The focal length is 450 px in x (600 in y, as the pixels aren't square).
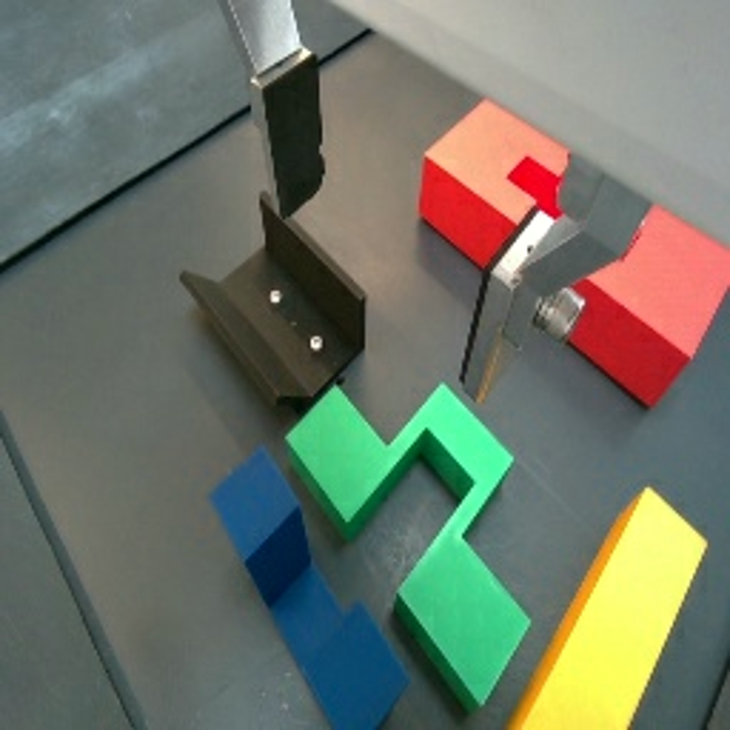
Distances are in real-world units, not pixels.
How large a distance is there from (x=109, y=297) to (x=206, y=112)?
19.2 cm

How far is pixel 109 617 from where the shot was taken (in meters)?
0.270

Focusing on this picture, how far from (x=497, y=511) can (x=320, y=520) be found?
0.120 meters

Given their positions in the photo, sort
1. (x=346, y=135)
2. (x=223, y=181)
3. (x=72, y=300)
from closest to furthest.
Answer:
(x=72, y=300)
(x=223, y=181)
(x=346, y=135)

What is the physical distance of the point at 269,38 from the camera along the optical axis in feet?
0.392

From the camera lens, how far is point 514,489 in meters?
0.308

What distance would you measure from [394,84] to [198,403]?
0.368 meters

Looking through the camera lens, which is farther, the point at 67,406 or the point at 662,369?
the point at 67,406

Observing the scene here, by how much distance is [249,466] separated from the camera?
0.206m

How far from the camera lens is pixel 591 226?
0.289 feet

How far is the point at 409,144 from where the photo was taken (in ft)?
1.553

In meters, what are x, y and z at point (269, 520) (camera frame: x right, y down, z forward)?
(-0.038, 0.051, 0.195)

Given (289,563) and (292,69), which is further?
(289,563)

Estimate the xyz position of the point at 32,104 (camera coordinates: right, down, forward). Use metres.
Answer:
(-0.293, -0.177, 0.399)

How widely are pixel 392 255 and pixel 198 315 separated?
17.3 cm

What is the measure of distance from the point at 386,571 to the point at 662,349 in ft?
0.720

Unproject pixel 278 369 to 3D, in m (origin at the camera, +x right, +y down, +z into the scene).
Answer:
(-0.058, 0.003, 0.328)

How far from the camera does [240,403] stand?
336 millimetres

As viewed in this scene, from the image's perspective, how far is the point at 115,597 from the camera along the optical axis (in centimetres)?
27.5

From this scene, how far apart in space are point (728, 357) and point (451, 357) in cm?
22.5

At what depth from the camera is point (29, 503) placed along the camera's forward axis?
291 mm

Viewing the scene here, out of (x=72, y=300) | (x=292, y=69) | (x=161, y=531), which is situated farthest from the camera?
(x=72, y=300)

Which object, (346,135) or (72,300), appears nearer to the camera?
(72,300)
